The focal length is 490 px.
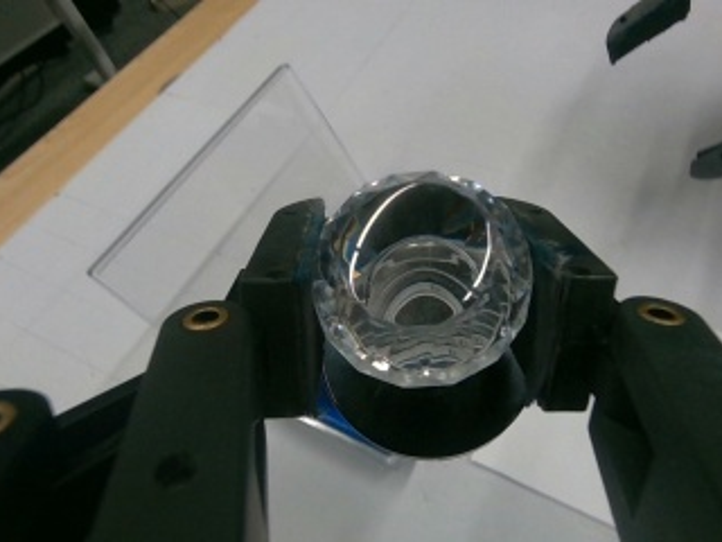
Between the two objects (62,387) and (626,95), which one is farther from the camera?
(626,95)

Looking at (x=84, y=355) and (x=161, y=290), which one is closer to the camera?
(x=161, y=290)

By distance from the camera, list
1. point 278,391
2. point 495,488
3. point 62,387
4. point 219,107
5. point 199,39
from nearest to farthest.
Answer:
point 278,391 < point 495,488 < point 62,387 < point 219,107 < point 199,39

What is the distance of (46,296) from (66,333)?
0.036 meters

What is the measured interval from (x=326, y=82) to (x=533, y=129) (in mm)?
167

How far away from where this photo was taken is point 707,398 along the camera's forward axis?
0.192 feet

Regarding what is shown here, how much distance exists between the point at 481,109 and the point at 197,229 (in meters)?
0.219

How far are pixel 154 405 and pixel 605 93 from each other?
36.0 centimetres

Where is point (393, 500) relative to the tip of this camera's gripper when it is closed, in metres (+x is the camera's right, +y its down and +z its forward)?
(0.004, 0.103, 0.103)

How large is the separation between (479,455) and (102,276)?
173mm

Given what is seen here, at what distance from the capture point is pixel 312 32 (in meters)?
0.433

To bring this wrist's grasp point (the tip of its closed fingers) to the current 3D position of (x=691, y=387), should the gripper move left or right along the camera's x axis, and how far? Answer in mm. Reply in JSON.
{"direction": "right", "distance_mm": 33}

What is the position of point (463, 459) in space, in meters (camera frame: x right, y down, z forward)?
(0.046, 0.083, 0.214)

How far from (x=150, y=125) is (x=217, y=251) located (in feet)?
0.698

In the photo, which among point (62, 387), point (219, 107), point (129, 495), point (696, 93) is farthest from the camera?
point (219, 107)

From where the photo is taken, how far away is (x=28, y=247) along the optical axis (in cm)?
33.8

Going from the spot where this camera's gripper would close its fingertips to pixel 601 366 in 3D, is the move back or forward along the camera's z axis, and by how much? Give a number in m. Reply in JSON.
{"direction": "back", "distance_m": 0.026}

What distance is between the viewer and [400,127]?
344mm

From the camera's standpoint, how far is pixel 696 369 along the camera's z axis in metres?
0.063

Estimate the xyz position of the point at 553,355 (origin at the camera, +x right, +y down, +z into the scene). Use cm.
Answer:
(3.4, 1.5, 8.4)

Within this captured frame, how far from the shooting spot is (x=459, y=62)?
377 millimetres

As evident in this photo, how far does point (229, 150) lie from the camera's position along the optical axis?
0.229 m

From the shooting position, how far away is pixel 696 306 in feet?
0.770

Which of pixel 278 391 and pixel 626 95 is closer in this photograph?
pixel 278 391

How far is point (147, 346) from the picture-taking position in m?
0.277

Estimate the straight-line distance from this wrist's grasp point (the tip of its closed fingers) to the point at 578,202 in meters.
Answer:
0.214

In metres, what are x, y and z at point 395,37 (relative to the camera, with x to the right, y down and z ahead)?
(0.030, -0.196, 0.410)
